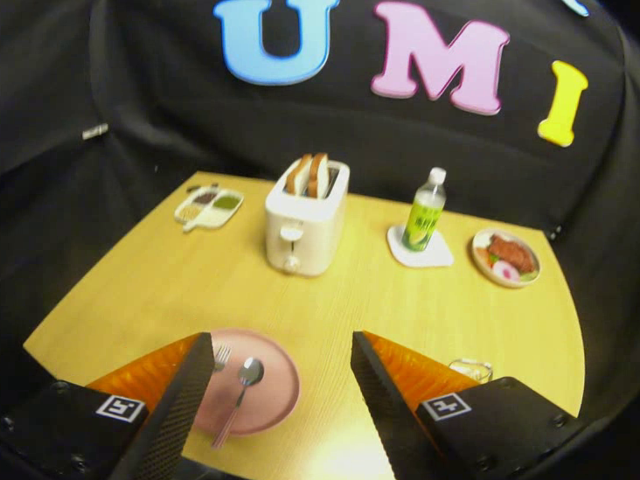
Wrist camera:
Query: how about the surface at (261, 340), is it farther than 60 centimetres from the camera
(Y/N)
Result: N
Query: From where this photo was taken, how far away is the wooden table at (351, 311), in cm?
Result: 49.1
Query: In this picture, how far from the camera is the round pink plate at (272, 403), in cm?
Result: 33.7
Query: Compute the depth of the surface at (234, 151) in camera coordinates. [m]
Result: 0.822
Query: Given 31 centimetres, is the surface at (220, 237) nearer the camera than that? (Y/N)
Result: N
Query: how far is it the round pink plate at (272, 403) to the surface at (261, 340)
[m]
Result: 0.119
